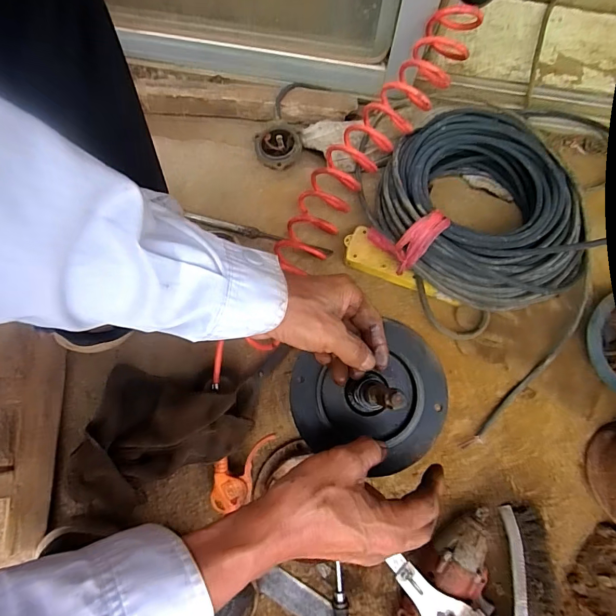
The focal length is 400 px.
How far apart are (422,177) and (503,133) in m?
0.134

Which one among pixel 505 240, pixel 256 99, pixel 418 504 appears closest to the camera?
pixel 418 504

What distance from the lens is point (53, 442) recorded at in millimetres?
531

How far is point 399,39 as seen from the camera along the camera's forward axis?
23.35 inches

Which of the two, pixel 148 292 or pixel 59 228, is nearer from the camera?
pixel 59 228

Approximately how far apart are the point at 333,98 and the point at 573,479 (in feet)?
2.239

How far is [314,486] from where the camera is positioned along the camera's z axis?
27.1 centimetres

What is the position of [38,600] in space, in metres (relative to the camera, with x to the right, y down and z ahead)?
(-0.150, 0.163, 0.222)

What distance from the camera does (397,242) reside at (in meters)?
0.535

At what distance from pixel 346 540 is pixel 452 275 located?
35.5cm

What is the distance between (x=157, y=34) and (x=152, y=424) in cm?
62.5

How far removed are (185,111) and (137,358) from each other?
1.367 feet

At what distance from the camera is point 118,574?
233 mm

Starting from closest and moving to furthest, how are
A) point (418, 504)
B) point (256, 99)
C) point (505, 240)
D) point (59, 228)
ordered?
point (59, 228) < point (418, 504) < point (505, 240) < point (256, 99)

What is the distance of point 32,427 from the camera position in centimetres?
52.0

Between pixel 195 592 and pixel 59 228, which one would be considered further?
pixel 195 592

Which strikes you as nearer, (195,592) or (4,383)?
(195,592)

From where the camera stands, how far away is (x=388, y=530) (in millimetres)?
266

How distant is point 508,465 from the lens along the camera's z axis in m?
0.549

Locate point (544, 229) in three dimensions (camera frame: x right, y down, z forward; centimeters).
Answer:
(30.4, -10.1, 51.4)

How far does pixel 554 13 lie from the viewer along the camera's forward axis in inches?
29.06

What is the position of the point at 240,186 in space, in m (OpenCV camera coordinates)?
(-0.105, -0.188, 0.619)

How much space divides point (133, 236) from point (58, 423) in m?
0.435
